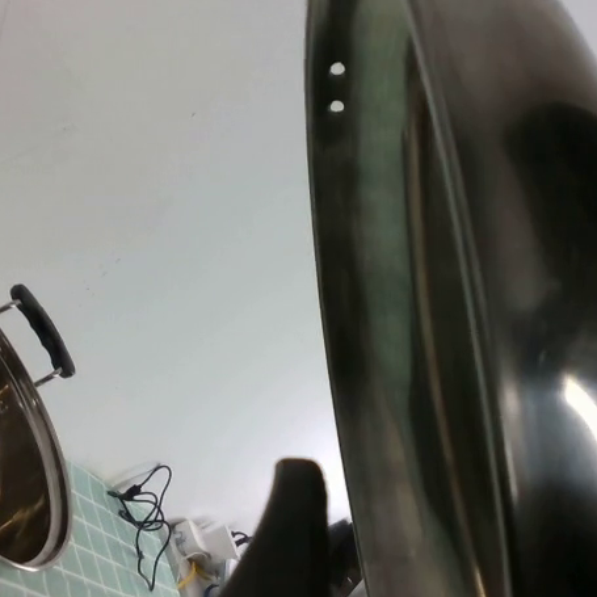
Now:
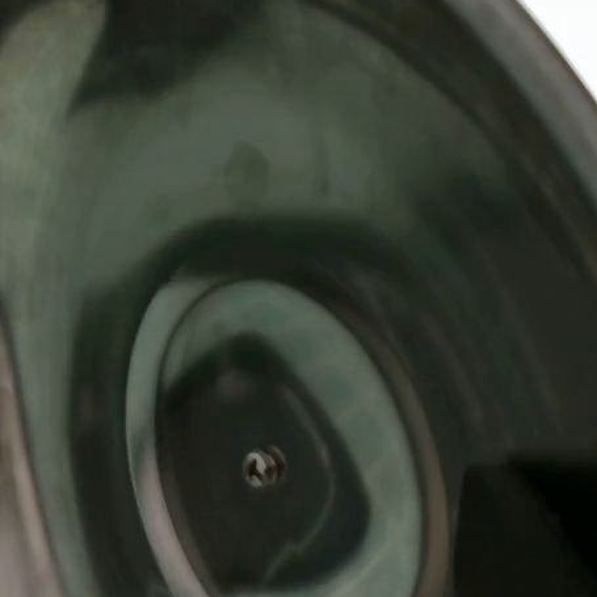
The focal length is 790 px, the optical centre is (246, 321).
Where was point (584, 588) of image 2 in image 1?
on the gripper
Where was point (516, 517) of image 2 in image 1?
on the gripper
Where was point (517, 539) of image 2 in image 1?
on the gripper
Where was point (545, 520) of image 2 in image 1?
on the gripper
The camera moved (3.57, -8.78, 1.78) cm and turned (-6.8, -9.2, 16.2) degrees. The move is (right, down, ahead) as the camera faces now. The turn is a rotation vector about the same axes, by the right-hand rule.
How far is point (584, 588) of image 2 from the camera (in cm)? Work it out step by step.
In image 1: it moves with the camera, so can't triangulate
Depth by eye ≈ 7.9 cm
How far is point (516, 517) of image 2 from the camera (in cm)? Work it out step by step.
In image 1: it moves with the camera, so can't triangulate
Depth by eye ≈ 9.3 cm
